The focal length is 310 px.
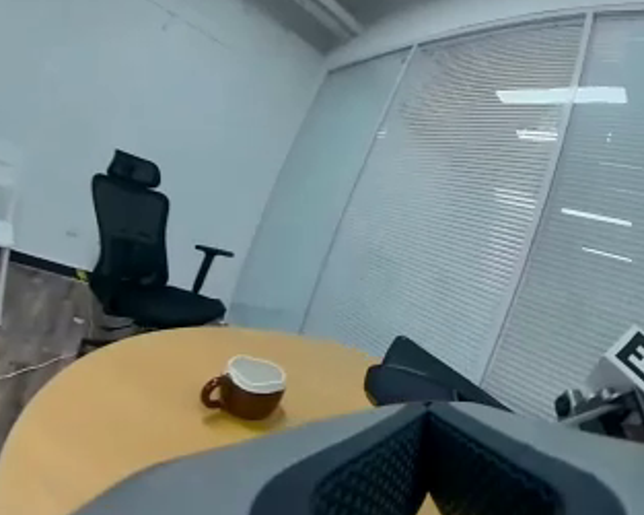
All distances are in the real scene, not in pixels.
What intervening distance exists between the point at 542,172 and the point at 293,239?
1592 mm

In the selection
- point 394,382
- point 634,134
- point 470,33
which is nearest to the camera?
point 394,382

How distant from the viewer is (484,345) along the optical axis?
3.045 feet

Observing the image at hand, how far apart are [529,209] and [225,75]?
8.207 feet

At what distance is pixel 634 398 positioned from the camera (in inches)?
4.96

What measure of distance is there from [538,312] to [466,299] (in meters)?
0.28

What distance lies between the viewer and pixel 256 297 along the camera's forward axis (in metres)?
2.38

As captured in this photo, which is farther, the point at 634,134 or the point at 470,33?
the point at 470,33

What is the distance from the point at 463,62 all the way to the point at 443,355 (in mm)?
1461

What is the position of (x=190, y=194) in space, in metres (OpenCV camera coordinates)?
(-1.040, -0.476, 2.482)

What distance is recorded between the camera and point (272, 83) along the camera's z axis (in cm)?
254.8

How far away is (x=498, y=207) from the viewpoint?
1007mm

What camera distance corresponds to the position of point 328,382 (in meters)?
0.66

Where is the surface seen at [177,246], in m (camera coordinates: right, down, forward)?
(-1.140, -0.085, 2.518)

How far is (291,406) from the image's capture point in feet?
1.72

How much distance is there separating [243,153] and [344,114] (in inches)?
36.32

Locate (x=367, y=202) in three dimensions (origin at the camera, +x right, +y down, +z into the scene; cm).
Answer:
(23.0, -29.0, 162.8)

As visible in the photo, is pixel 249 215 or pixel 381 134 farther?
pixel 249 215

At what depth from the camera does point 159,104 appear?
7.429 feet

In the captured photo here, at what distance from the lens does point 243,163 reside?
2583 millimetres

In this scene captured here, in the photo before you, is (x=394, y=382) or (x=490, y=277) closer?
(x=394, y=382)

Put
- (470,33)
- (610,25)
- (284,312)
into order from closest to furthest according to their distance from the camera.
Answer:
(610,25) → (470,33) → (284,312)

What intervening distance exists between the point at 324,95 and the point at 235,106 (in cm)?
72.3
